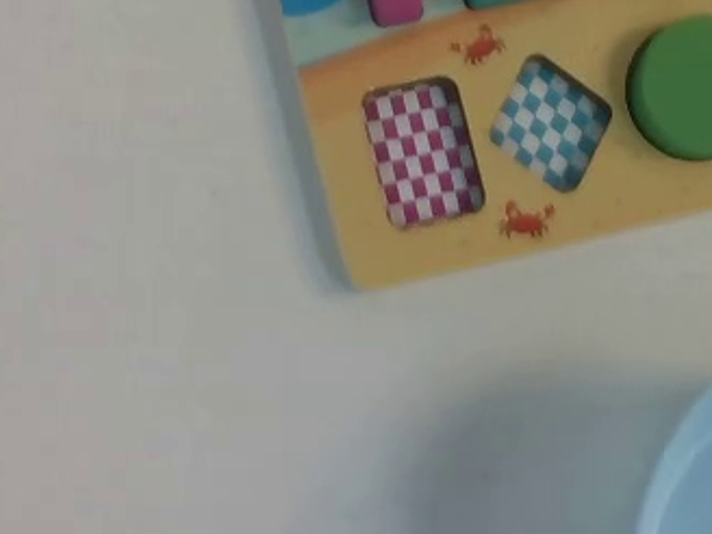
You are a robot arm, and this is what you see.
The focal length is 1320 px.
If I'm looking through this camera, how far away is pixel column 695, row 433?
=> about 299 millimetres
If I'm looking through this camera, how far away is pixel column 650, row 163?
=> about 331 millimetres
If I'm looking through this camera, how far away is pixel column 428, row 322?
=> about 326 millimetres
If I'm looking through this camera, how far away is pixel column 48, row 526?
=> about 314 millimetres
If I'm looking through this camera, how far away is pixel column 218, row 328?
=> about 324 millimetres
If I'm looking through this camera, how far away is pixel column 396, row 77?
=> about 331 millimetres
What's the distance between pixel column 48, row 526 and pixel column 650, row 163?
=> about 171 millimetres
